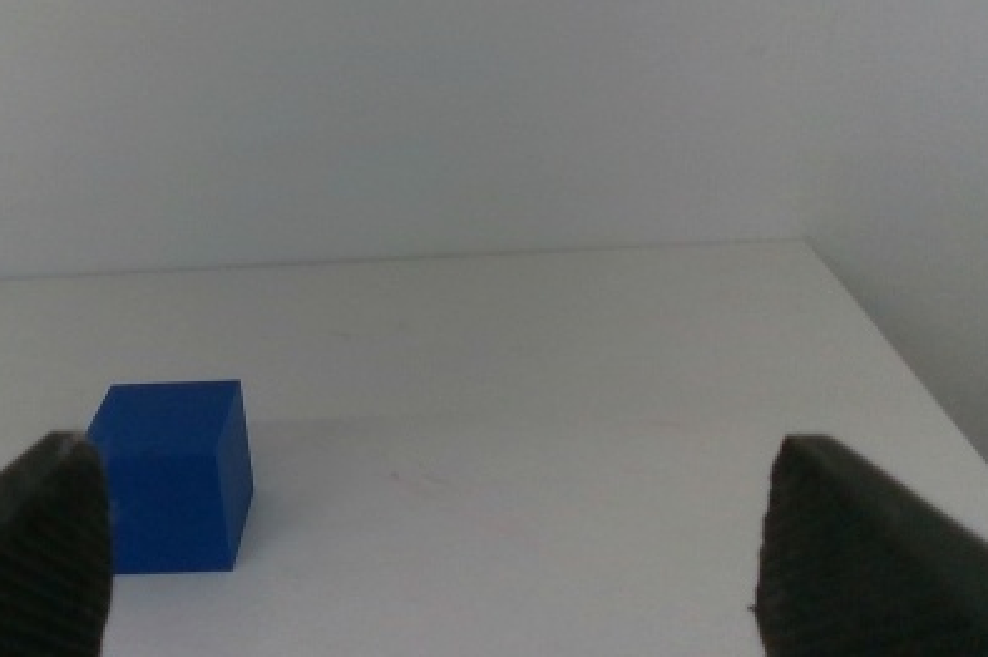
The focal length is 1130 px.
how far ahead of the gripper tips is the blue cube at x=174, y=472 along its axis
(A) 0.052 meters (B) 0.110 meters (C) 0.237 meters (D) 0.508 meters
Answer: C
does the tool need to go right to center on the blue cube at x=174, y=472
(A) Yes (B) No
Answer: B
